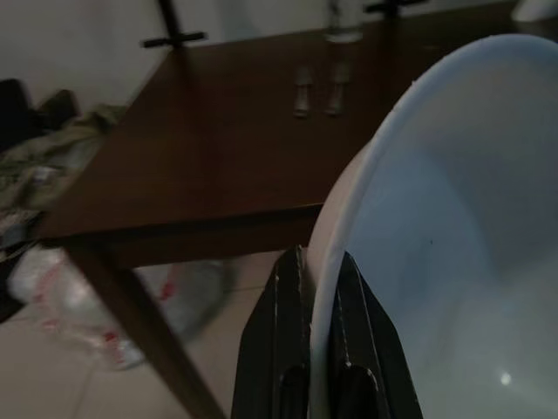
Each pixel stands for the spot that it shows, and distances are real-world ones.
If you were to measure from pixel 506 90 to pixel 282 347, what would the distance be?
0.298 ft

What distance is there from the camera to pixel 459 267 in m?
0.134

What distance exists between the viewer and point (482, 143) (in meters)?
0.116

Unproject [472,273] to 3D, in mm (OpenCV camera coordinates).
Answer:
(73, 24, 134)

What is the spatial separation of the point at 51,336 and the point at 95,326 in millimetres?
232

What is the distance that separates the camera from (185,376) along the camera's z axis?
1.799 feet

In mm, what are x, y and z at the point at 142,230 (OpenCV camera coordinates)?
(-127, 18, 323)

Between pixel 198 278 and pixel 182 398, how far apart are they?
1.346ft

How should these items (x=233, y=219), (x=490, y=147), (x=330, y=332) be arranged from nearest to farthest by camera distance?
(x=330, y=332) < (x=490, y=147) < (x=233, y=219)

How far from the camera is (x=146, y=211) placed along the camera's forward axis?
336 millimetres

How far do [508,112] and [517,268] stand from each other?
6.3cm

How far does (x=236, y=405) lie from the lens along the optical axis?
0.210ft

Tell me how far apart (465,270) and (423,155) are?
0.051 m

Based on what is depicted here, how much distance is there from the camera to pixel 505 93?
98mm

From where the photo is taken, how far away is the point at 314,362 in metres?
0.071

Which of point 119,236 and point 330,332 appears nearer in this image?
point 330,332

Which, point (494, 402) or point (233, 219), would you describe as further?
point (233, 219)

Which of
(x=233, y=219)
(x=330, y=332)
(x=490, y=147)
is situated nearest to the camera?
(x=330, y=332)

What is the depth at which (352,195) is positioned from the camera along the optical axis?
2.82 inches

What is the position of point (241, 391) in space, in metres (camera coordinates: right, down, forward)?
(-0.007, 0.033, 0.065)

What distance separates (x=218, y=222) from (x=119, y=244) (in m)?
0.101

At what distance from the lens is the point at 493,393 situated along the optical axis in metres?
0.135

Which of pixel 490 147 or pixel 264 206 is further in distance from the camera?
pixel 264 206
